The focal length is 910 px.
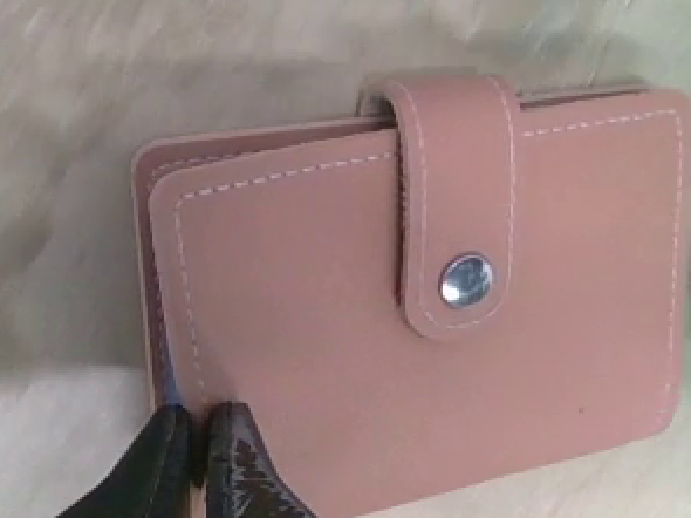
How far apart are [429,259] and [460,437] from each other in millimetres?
39

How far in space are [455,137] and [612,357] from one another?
60mm

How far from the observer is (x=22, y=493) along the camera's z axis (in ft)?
0.518

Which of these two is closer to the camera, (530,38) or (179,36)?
(179,36)

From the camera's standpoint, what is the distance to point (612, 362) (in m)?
0.179

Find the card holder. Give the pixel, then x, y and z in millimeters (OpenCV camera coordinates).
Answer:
[429,322], at (14, 11, 155)

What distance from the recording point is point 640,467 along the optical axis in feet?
0.742

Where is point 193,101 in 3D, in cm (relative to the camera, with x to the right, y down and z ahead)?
(-2.5, -2.6, 14.8)

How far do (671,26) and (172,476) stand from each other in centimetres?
13.4

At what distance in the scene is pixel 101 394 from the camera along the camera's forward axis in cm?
15.8

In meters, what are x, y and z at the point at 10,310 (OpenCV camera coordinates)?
(-0.055, 0.009, 0.146)

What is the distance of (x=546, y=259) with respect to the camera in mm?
165

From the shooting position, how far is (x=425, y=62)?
0.164m

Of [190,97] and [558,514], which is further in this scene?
[558,514]

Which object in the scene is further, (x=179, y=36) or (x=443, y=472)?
(x=443, y=472)

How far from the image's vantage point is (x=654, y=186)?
17.1cm

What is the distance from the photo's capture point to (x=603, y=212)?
0.548ft

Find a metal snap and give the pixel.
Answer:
[464,277]
